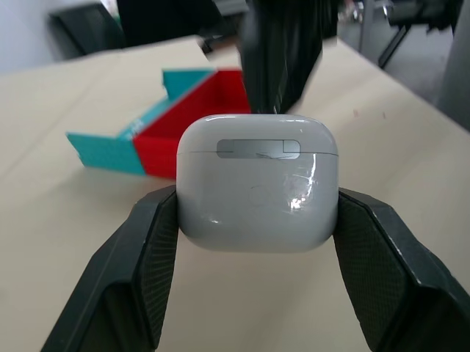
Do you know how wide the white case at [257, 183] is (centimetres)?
5.1 centimetres
